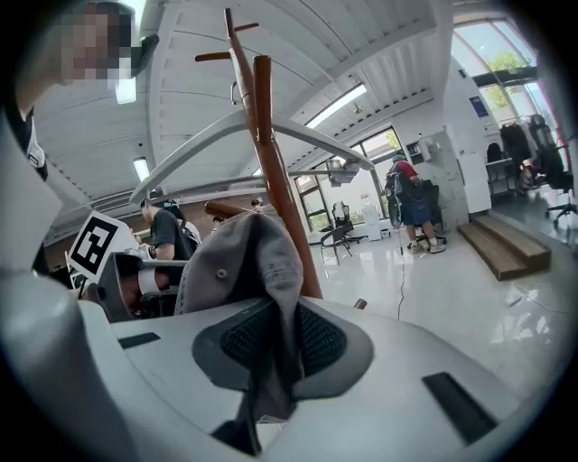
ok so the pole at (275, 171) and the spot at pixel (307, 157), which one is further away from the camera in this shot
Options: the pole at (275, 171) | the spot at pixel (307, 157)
the spot at pixel (307, 157)
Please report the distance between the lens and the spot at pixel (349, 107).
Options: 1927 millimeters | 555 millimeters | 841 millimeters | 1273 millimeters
1927 millimeters
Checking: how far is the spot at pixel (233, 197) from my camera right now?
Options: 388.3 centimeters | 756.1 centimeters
388.3 centimeters
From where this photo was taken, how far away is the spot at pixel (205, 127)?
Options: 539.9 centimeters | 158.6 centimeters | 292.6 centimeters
158.6 centimeters
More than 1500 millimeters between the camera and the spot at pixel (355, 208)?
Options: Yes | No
Yes
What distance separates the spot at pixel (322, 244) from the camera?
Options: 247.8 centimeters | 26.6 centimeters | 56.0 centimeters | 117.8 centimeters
247.8 centimeters
